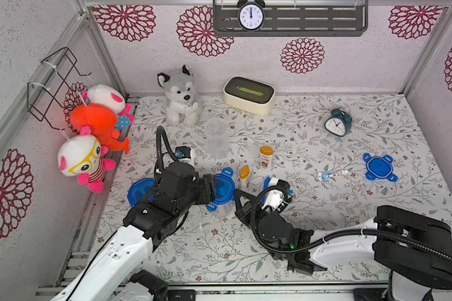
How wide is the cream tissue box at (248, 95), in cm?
13.9
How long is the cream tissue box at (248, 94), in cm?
21.4
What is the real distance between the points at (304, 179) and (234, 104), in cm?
40.3
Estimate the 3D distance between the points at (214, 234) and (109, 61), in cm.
74.3
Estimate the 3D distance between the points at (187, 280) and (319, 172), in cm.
51.4
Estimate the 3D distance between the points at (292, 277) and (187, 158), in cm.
43.2
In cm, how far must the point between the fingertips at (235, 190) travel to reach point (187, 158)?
17.1
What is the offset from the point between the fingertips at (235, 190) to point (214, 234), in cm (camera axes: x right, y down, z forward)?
-6.5, 14.7, 7.1
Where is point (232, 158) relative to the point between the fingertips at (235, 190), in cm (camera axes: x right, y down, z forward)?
-2.3, -5.8, 24.1
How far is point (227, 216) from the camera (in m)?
0.908
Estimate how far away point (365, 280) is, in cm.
79.9
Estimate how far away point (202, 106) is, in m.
1.200
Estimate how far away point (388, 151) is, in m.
1.069
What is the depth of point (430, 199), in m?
0.950
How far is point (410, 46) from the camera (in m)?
1.113
